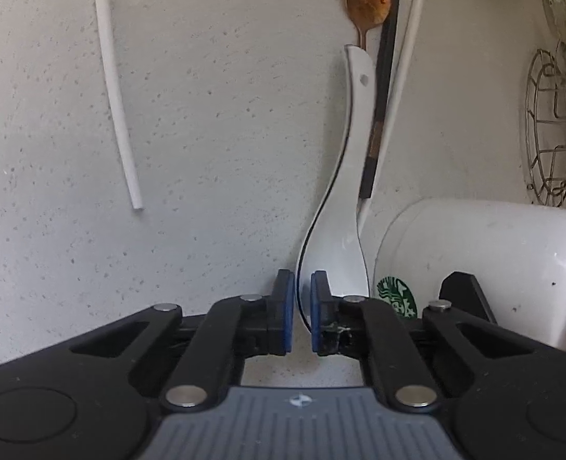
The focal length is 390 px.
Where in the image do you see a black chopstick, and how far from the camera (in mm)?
[381,85], 194 mm

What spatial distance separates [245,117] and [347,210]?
0.226ft

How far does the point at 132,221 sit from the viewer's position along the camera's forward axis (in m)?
0.142

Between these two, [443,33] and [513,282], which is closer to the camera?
[513,282]

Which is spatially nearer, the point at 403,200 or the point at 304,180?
the point at 304,180

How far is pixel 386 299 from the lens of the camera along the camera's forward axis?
20.3 cm

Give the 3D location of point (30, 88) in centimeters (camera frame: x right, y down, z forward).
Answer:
(-9.1, -4.8, 11.2)

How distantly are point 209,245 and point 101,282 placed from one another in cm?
4.7

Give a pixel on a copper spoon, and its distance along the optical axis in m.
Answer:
(367, 0), 0.170 m

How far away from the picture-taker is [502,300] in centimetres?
14.4

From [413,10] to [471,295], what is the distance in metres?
0.168

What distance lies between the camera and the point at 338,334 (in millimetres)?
105

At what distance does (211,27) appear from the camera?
0.144 m

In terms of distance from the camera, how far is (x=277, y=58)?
0.531 ft

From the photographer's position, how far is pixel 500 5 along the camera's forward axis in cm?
25.6

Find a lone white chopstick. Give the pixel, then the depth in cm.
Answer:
(105, 34), 12.2 cm

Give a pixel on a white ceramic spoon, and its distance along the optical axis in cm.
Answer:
[345,185], 19.0 cm

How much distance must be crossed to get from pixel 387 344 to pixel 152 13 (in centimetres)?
14.1

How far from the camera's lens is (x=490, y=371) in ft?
0.212

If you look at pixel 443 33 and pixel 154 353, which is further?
pixel 443 33

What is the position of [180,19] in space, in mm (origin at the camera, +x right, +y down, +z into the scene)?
(-42, -83, 136)
